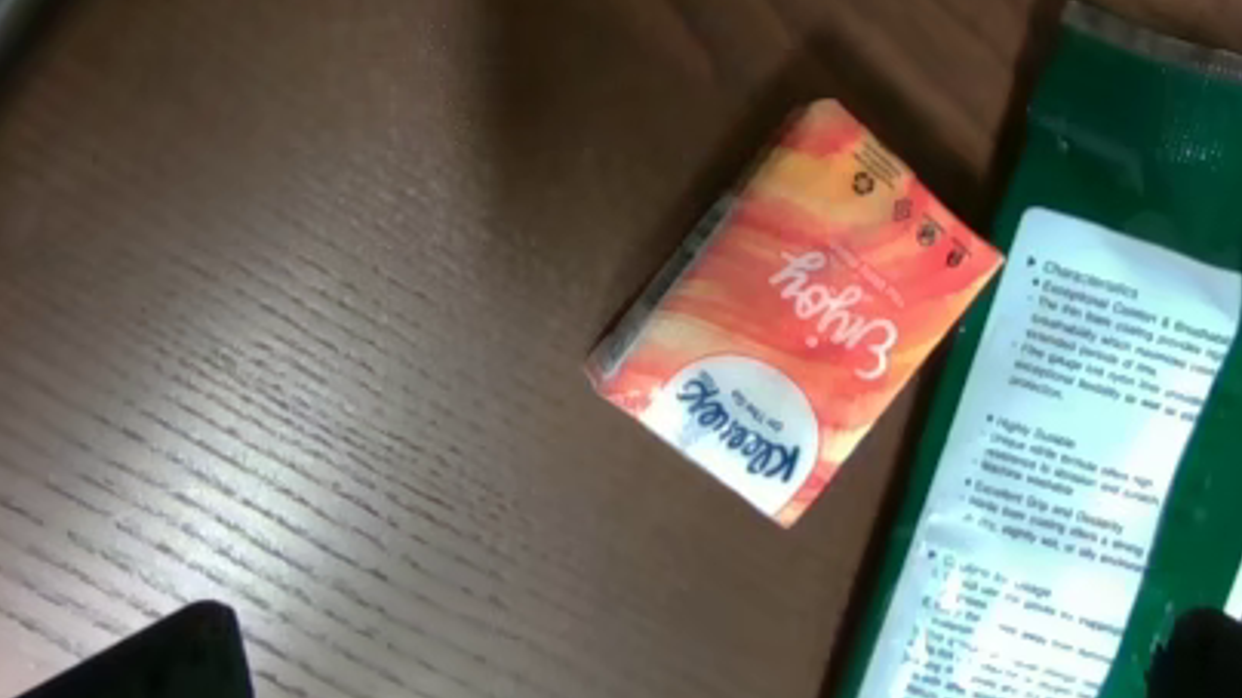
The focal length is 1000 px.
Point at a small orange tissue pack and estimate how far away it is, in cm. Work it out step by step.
Pixel: (828, 272)
Opposite edges: (683, 449), (912, 172)
Size in the image = sqrt((912 - 683)**2 + (449 - 172)**2) = 359 px
Actual size ~ 7.3 cm
Depth = focal length * actual size / size in the image = 1000 * 7.3 / 359 = 20.3 cm
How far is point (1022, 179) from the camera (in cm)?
22.1
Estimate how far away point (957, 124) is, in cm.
23.2
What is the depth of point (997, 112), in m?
0.233
